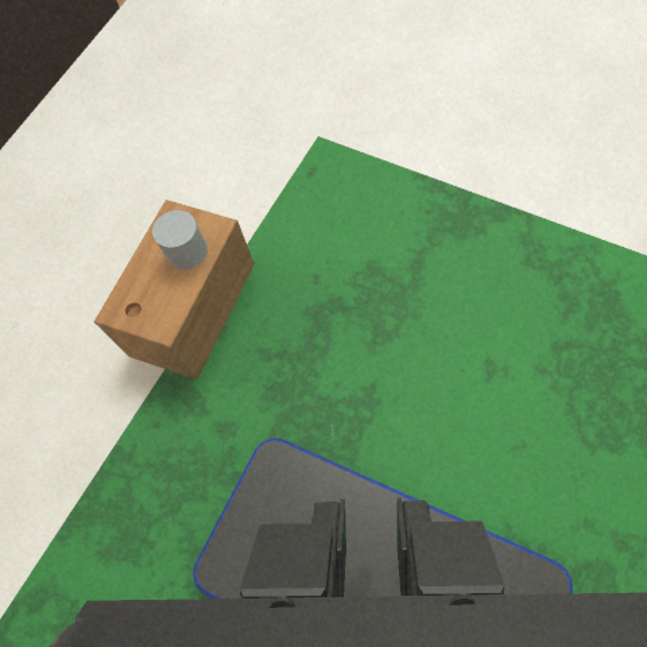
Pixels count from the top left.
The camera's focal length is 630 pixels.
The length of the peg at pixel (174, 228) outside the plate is 19 mm.
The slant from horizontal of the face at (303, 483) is 0°.
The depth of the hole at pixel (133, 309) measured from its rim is 4 mm.
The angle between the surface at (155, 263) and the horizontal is 0°.
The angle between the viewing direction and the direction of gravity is 26°.
